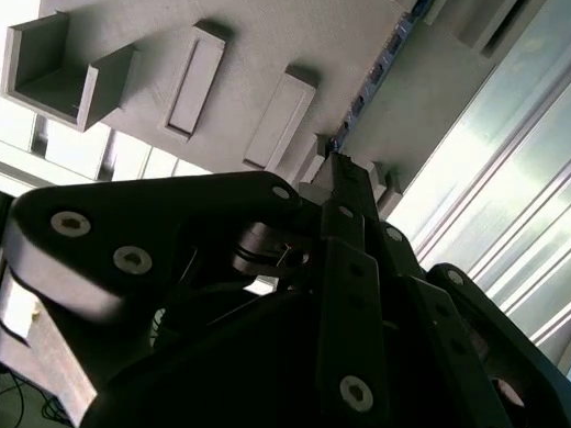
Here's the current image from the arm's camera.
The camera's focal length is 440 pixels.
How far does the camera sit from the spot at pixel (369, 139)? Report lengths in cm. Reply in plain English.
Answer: It's 23cm away.
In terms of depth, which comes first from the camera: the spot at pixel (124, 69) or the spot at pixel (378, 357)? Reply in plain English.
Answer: Should be the spot at pixel (378, 357).
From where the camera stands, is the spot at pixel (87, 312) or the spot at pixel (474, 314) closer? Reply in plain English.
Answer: Looks like the spot at pixel (87, 312).
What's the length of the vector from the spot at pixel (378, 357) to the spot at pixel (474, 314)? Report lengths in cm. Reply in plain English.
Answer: Estimated: 5cm.
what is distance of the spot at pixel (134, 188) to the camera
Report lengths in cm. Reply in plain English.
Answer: It's roughly 9cm from the lens.
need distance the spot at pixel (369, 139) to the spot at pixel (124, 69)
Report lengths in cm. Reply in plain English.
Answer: That's roughly 13cm.
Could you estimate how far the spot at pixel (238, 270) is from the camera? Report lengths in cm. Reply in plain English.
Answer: Close to 11cm.
